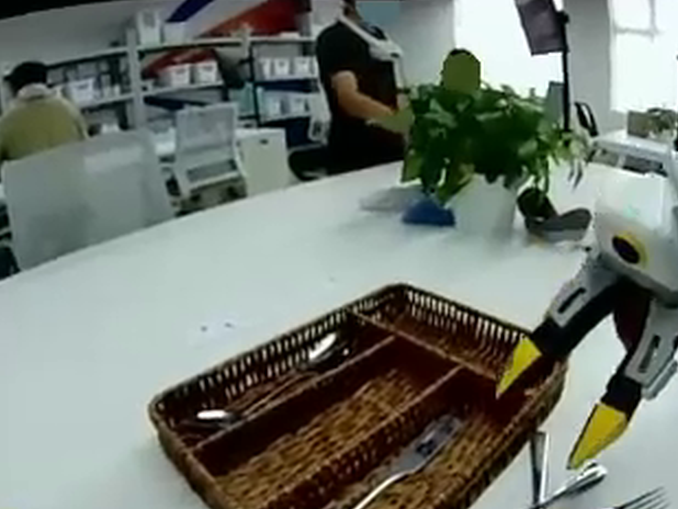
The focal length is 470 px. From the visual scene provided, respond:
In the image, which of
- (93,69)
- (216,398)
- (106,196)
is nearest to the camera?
(216,398)

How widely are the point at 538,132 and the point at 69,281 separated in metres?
0.934

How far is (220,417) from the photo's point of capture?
41.2cm

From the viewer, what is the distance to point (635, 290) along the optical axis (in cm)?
27.8

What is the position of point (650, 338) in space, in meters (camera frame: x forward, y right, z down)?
(0.250, 0.205, 0.048)

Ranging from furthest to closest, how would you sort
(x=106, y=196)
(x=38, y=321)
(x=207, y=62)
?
(x=207, y=62) > (x=106, y=196) > (x=38, y=321)

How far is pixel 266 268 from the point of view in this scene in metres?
0.807

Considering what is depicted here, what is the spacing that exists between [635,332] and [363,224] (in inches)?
29.97

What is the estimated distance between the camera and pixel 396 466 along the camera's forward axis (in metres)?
0.363

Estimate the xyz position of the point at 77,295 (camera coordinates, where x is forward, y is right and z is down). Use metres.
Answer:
(0.749, -0.475, 0.065)

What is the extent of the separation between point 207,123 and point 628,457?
288.2 cm

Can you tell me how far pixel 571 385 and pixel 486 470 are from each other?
19.8 cm

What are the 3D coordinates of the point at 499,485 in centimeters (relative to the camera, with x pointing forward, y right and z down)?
(34.1, 14.1, 19.1)

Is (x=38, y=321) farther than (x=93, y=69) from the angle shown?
No

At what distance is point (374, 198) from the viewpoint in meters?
1.165

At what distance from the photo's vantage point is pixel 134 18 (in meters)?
4.512

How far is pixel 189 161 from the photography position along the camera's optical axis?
9.212 ft

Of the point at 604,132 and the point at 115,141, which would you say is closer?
the point at 115,141

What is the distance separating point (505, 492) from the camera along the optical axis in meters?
0.334

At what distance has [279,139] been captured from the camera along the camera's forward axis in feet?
10.681

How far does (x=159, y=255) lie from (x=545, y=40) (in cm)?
203.1

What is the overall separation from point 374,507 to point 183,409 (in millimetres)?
208

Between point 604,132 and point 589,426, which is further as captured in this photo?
point 604,132
